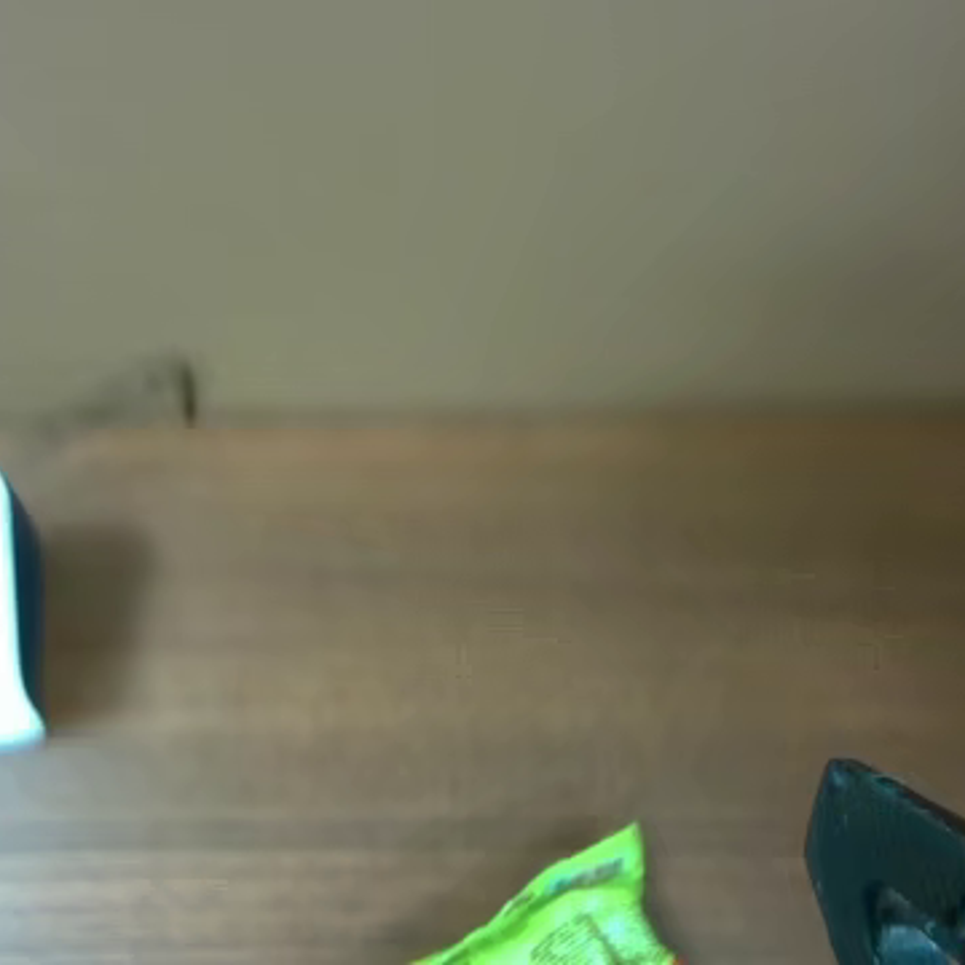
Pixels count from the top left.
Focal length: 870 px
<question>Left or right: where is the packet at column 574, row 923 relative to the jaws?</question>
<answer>Right</answer>
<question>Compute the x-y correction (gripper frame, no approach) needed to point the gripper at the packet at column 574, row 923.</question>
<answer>Right: 7.3 cm / down: 23.7 cm</answer>
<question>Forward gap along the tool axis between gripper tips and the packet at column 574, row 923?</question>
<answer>17.2 cm</answer>
